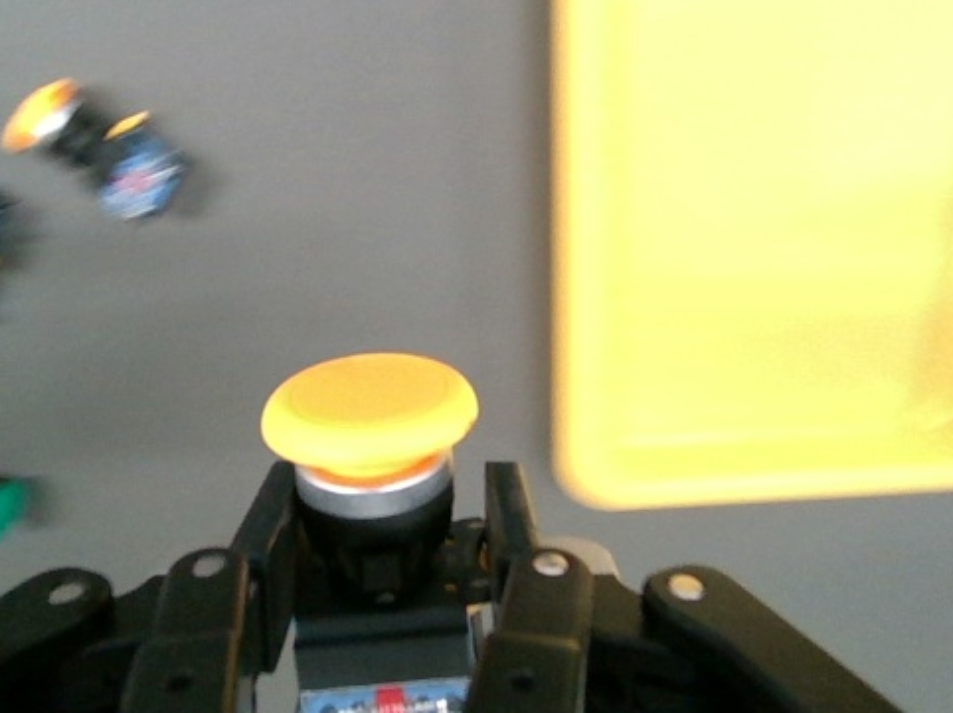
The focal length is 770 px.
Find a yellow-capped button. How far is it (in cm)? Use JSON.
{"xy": [356, 415], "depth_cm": 13.3}
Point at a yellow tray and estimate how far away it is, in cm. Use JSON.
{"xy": [805, 40], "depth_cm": 38.2}
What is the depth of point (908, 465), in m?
0.434
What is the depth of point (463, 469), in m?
0.457
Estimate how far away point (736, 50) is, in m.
0.382
